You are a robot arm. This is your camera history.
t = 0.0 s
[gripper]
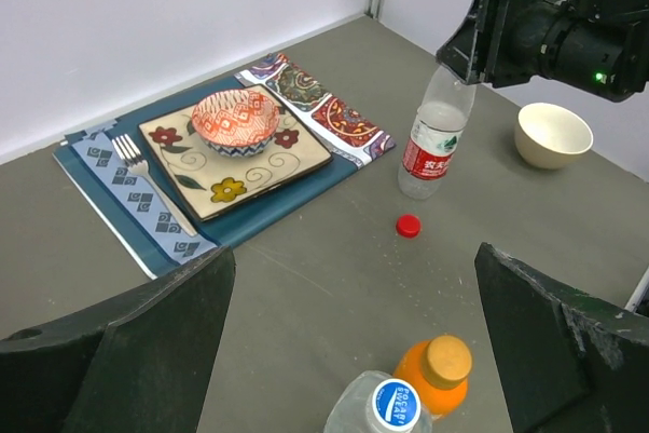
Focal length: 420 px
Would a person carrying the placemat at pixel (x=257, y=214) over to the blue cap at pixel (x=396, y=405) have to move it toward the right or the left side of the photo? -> Right
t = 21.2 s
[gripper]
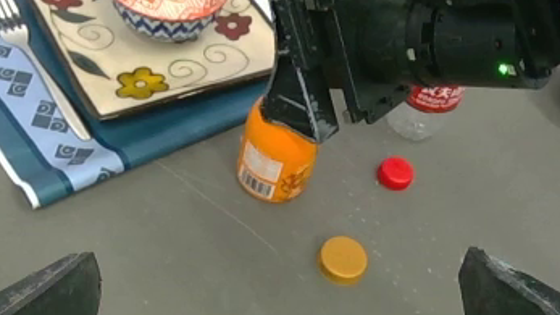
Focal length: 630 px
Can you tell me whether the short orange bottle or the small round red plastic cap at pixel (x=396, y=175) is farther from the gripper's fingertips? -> The small round red plastic cap
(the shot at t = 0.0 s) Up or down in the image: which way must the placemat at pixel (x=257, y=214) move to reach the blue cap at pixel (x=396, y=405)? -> Down
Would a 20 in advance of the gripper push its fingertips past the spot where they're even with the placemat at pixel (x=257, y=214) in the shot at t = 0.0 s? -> Yes
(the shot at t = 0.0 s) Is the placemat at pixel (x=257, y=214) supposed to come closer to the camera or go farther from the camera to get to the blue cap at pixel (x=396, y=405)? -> Closer
